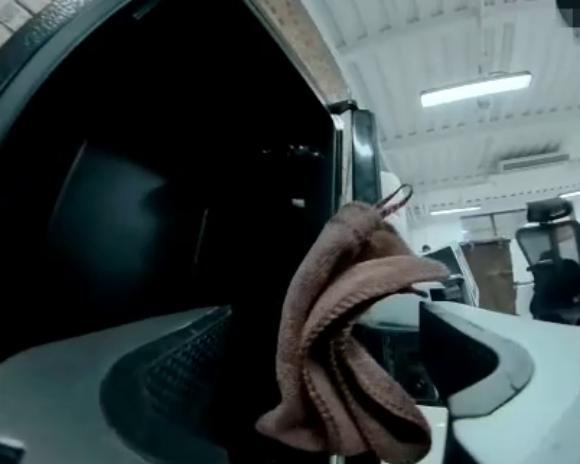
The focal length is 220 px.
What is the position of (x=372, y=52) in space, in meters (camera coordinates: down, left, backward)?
(-1.682, -0.729, -1.511)

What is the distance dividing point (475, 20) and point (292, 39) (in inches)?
64.75

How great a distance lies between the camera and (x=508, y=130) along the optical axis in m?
1.84

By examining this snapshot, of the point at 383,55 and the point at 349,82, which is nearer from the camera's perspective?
the point at 383,55

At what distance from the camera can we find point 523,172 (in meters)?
2.29

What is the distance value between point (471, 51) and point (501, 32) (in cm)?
35.3

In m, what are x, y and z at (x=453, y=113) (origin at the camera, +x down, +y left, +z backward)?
(-1.460, -2.035, -1.979)

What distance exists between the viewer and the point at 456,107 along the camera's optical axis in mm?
1880

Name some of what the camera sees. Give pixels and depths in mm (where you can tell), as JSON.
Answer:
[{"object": "black office chair", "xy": [550, 262]}, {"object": "long lit tube light", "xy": [475, 88], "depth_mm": 1281}]

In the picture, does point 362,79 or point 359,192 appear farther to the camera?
point 362,79

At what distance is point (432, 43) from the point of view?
124.4cm

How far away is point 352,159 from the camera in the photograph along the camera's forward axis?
0.33 meters

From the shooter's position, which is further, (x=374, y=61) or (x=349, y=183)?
(x=374, y=61)

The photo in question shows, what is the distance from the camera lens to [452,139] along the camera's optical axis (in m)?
2.30

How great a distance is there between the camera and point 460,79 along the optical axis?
149.3cm

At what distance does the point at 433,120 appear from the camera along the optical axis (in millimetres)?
2197

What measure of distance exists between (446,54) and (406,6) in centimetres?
64.0

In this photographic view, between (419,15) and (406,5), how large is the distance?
15.6cm
